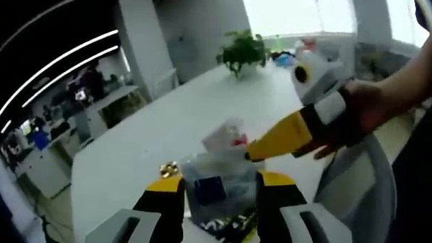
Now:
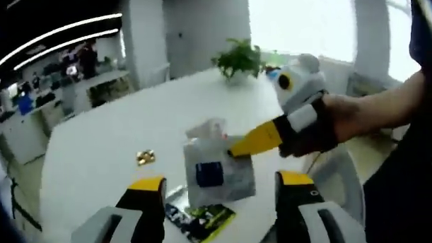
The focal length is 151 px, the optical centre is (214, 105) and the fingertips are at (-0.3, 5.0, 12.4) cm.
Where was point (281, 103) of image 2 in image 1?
[299, 96]
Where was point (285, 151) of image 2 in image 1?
[306, 148]
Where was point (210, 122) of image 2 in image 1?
[226, 125]
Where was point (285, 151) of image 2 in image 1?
[305, 148]
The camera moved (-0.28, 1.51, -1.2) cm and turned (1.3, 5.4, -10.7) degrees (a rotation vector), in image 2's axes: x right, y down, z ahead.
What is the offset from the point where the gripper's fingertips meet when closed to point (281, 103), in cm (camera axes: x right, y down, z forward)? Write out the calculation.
Match in image 1: (299, 96)
Lens distortion: significant, but it mostly cancels in the depth
Corrected for the turn = (299, 96) rotated by (-1.3, -5.4, 10.7) degrees = (281, 114)
Parallax in y = 114 - 103 = 11 px
Pixels from centre = 114 - 105 = 9 px
Depth = (focal length × move down - pixels from centre × move ahead) / parallax = (151 × 1.51 - 9 × (-1.2)) / 11 = (228.01 - (-10.8)) / 11 = 238.81 / 11 = 21.7 cm
Right of the camera ≈ 10.4 cm
Down from the camera ≈ -0.3 cm
From the fingertips = (right, down, depth) - fingertips = (10.4, -0.3, 21.7) - (-0.3, 5.0, 12.4) = (10.7, -5.3, 9.3) cm
Between the fingers? no
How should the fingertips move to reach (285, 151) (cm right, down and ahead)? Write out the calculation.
Match in image 1: (306, 148)
Lens distortion: too large to triangulate
Estimated depth ≈ 15.7 cm
Right of the camera ≈ 8.5 cm
Down from the camera ≈ 5.4 cm
From the fingertips = (right, down, depth) - fingertips = (8.5, 5.4, 15.7) - (-0.3, 5.0, 12.4) = (8.8, 0.4, 3.3) cm
Between the fingers? no
